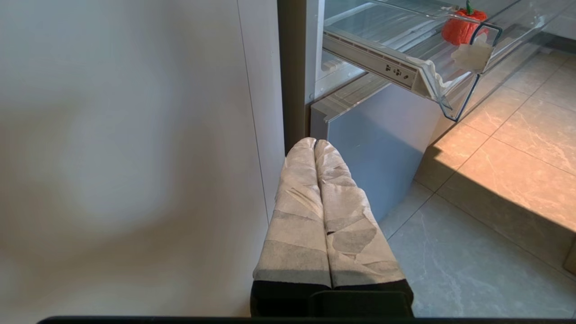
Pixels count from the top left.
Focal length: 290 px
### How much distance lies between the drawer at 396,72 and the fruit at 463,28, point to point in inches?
8.5 inches

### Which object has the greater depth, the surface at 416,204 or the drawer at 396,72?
the surface at 416,204

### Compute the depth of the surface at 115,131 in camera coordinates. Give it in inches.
13.9 inches

